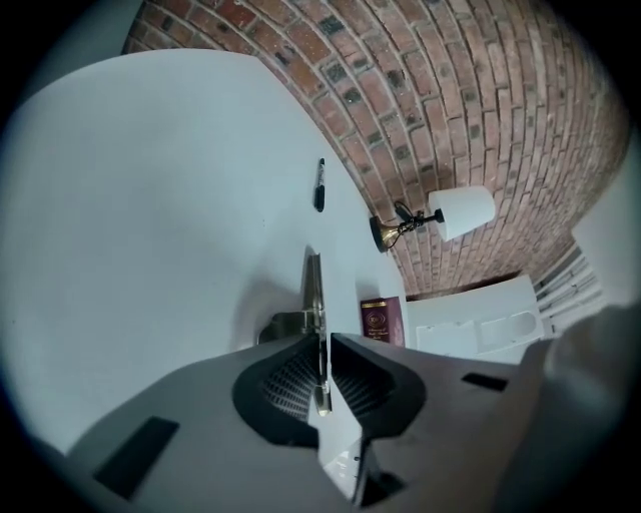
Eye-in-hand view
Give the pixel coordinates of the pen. column 321, row 188
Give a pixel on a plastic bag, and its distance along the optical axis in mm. I can't answer that: there isn't a plastic bag in the photo.
